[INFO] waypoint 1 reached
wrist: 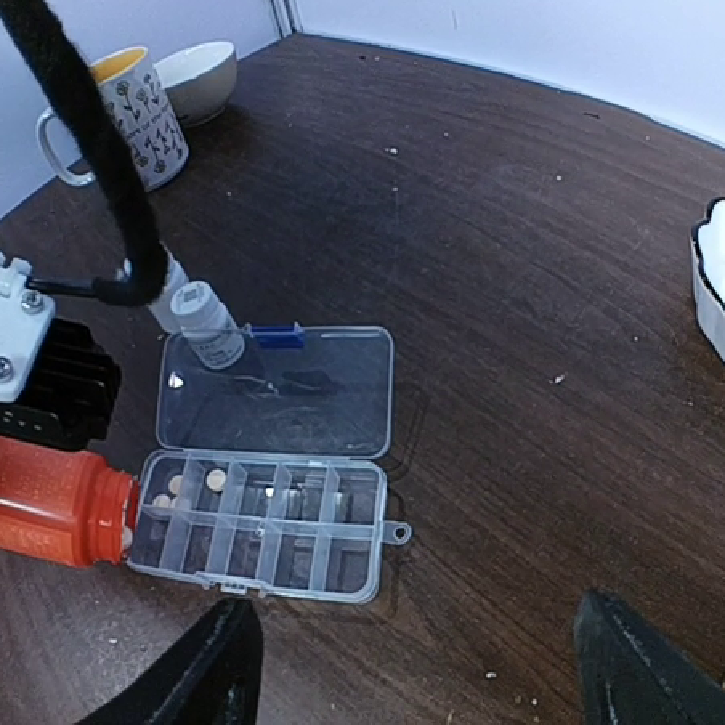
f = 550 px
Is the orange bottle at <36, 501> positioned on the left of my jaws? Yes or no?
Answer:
yes
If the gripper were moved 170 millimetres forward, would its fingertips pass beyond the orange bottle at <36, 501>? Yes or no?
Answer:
yes
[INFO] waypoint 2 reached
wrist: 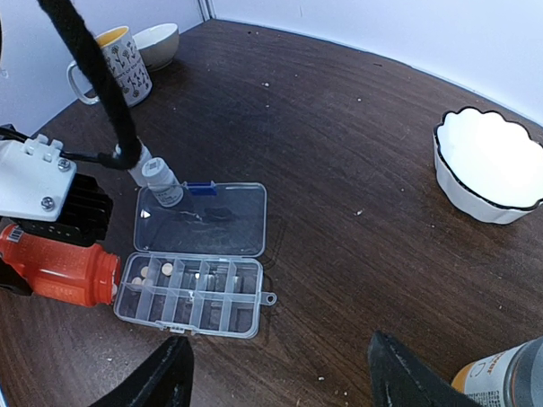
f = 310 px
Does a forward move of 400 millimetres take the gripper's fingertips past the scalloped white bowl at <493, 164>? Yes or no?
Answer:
yes
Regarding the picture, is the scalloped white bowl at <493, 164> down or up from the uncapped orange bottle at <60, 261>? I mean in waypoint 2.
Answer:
up
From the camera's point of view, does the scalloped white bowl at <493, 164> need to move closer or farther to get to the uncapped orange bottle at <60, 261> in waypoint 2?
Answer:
closer
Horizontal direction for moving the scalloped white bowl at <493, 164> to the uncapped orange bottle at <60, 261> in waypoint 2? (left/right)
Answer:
left
